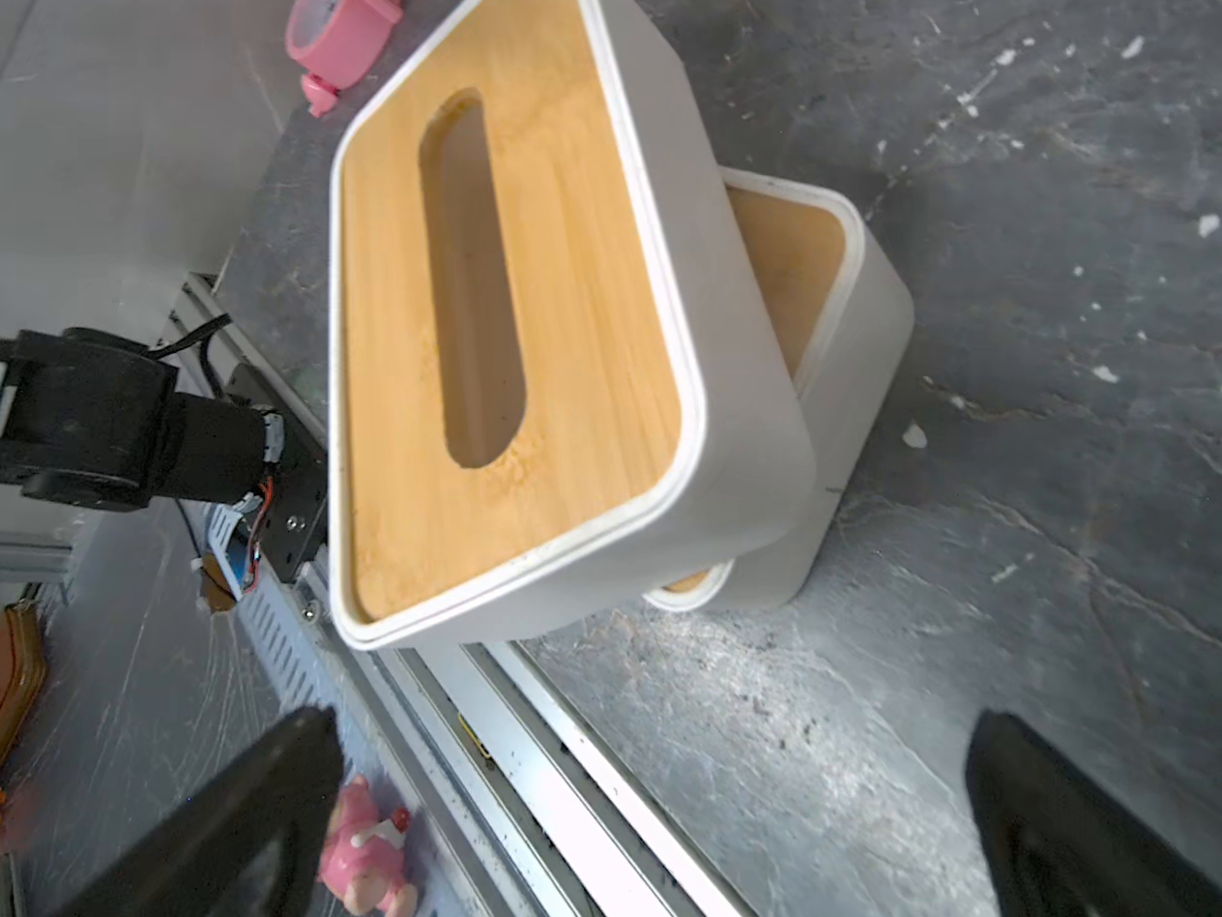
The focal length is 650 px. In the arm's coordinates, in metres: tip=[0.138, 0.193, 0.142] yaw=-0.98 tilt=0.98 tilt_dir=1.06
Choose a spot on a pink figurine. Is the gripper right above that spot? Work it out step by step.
Pink figurine: pixel (363, 849)
Where the gripper would land: (910, 693)
Offset right in the image ≈ -0.221 m
Offset up in the image ≈ -0.062 m
Image right, in the arm's axes = (cos(yaw), sin(yaw)) = (cos(-0.98), sin(-0.98)) = (0.557, -0.830)
Image up, in the arm's axes = (-sin(yaw), cos(yaw)) = (0.830, 0.557)
Move = offset right × image right + offset up × image up = -0.221 × (0.557, -0.830) + (-0.062) × (0.830, 0.557) = (-0.175, 0.149) m
Goal = tip + move = (0.138, 0.193) + (-0.175, 0.149) = (-0.037, 0.342) m
Distance to move = √((-0.175)² + 0.149²) = 0.230 m
Lined up (within 0.02 m)? 0.230 ≥ 0.02, so no
